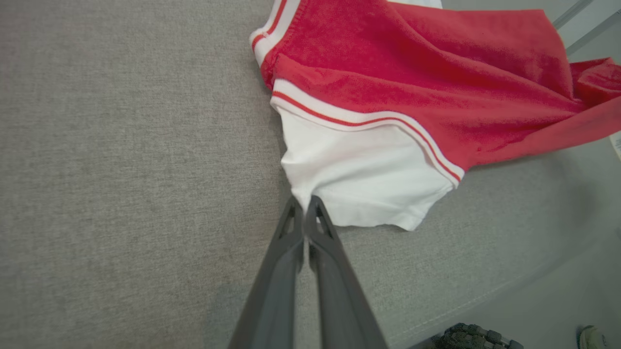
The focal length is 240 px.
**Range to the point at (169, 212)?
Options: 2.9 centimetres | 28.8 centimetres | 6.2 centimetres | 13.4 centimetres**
13.4 centimetres

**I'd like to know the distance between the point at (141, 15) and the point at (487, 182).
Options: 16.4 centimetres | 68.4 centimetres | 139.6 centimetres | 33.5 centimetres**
33.5 centimetres

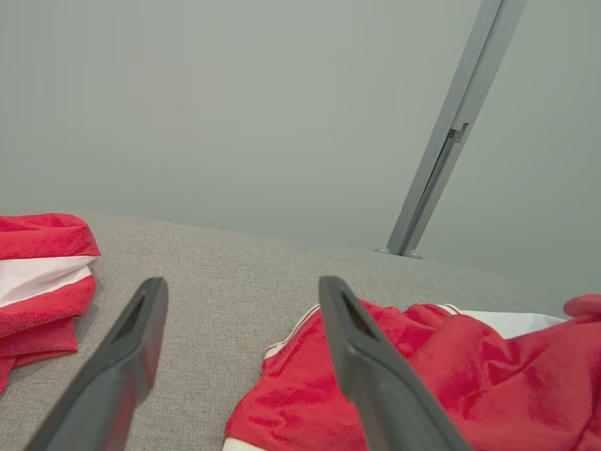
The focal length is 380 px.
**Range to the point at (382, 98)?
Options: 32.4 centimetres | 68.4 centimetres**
68.4 centimetres

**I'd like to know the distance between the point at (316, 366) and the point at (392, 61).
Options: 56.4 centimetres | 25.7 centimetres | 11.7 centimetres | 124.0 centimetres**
56.4 centimetres

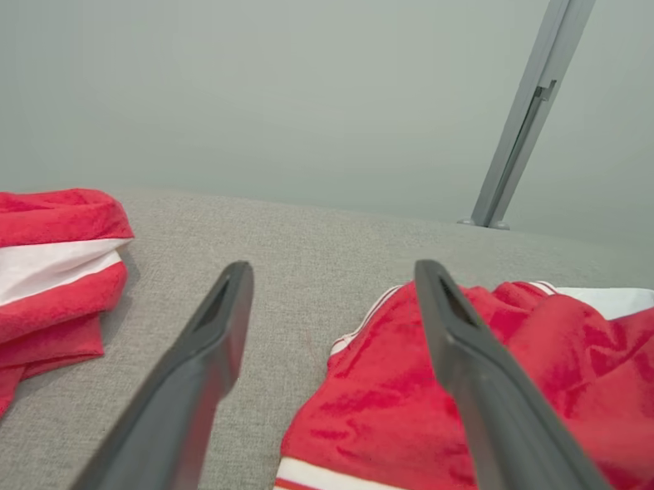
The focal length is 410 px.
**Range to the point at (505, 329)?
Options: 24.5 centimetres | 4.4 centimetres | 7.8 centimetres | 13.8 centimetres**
24.5 centimetres

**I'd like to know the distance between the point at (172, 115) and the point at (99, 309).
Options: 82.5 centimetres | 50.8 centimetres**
50.8 centimetres

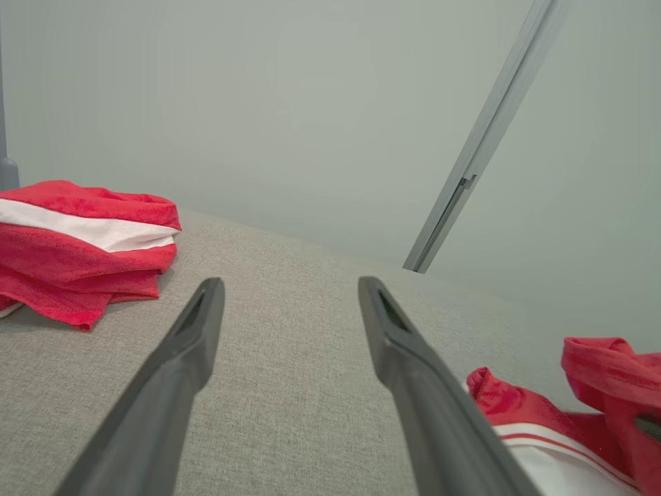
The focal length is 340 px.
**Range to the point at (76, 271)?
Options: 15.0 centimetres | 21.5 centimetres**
21.5 centimetres

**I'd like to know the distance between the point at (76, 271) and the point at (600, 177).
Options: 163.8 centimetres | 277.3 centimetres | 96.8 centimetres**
96.8 centimetres

